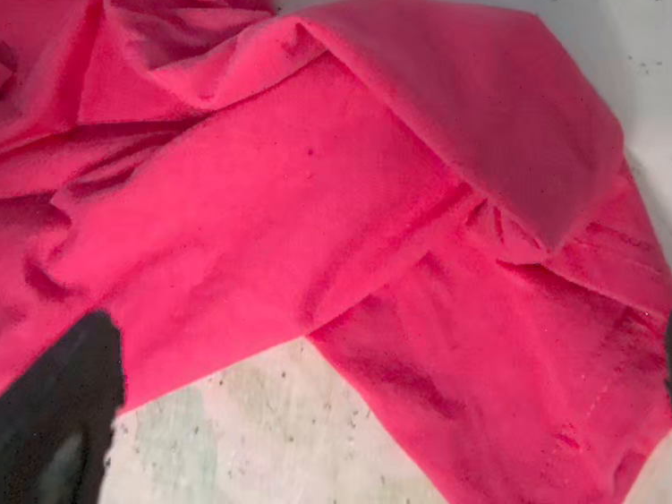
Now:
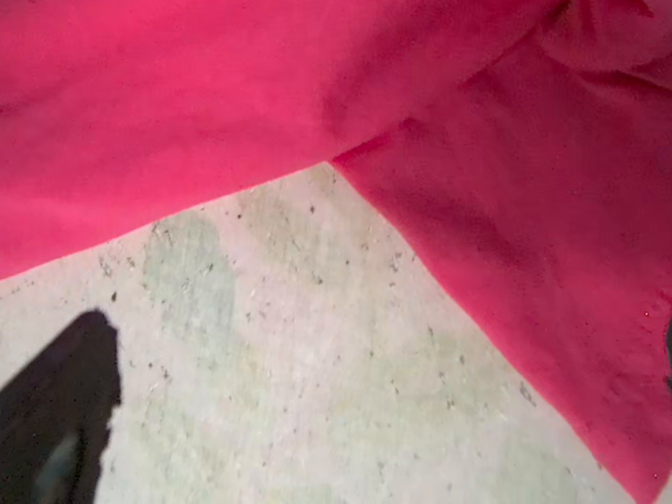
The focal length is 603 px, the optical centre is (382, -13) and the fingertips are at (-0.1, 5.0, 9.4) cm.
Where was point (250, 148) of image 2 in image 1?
[244, 329]
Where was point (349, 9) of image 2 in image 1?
[324, 221]
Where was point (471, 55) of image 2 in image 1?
[416, 247]
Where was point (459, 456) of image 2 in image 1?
out of view
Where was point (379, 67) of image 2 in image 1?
[347, 263]
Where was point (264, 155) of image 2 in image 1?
[245, 333]
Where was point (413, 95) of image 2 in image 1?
[373, 279]
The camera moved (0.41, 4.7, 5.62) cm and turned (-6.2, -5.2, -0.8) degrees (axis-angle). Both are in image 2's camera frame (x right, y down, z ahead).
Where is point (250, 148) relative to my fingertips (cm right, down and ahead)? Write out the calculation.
Same point in image 1: (244, 329)
Lens distortion: small, but non-square pixels can throw off triangulation
Depth by eye ≈ 18.3 cm
Right of the camera ≈ -4.0 cm
Down from the camera ≈ 4.6 cm
From the fingertips = (right, down, depth) − fingertips = (-4.0, 4.6, 18.3) − (-0.1, 5.0, 9.4) = (-3.9, -0.4, 8.9) cm
Is that point where the fingertips would close? no
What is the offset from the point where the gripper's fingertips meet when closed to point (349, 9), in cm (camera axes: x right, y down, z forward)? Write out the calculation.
Same point in image 1: (324, 221)
Lens distortion: small, but non-square pixels can throw off triangulation
Depth by eye ≈ 17.4 cm
Right of the camera = (x − centre x) × depth / focal length = (349 − 382) × 17.4 / 603 = -1.0 cm
Down from the camera = (y − centre y) × depth / focal length = (9 − (-13)) × 17.4 / 603 = 0.6 cm
From the fingertips = (right, down, depth) − fingertips = (-1.0, 0.6, 17.4) − (-0.1, 5.0, 9.4) = (-0.9, -4.4, 8.0) cm
Is that point where the fingertips would close? no
